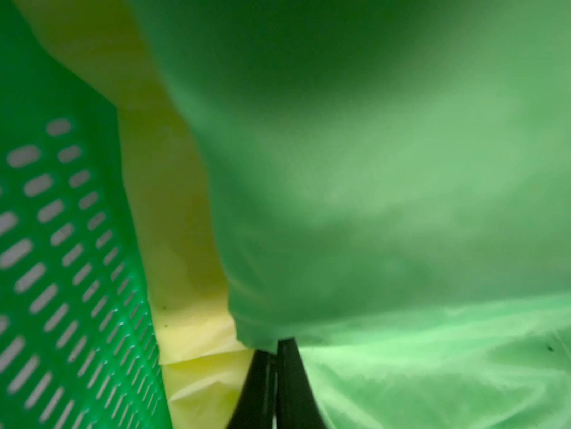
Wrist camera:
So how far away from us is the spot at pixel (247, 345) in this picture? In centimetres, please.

~10.2 cm

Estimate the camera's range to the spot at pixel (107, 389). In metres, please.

~0.084 m

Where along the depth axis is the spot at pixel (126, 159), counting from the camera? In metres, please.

~0.079 m

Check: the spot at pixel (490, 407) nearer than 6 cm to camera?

no

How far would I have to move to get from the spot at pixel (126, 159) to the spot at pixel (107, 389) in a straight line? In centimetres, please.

~7.5 cm

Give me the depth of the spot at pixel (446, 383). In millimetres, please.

~116 mm

